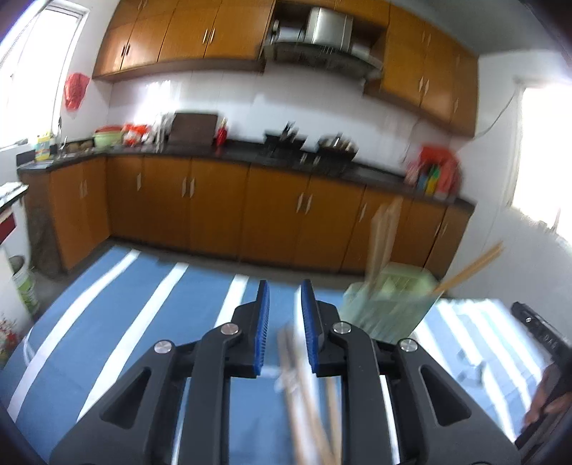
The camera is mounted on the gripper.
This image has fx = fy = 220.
With the pale green utensil holder @ [390, 304] as zero, what's the depth of the spot at pixel [364, 96]?
136 centimetres.
Quick one: depth of the blue-and-white striped tablecloth @ [143, 304]?
31 centimetres.
So how far away from us is the spot at pixel [111, 251] in this picture?
40 centimetres.
Tell me if the spot at pixel [346, 166] is nearer to the camera than 330 centimetres.
Yes.
Relative to the camera, is the spot at pixel [128, 363] farther off than the spot at pixel [195, 84]?
No.
closer to camera: the spot at pixel [144, 162] or the spot at pixel [394, 172]?
The spot at pixel [144, 162].
Using depth, how far is the spot at pixel [144, 162] from the spot at pixel [394, 172]?
214 centimetres.
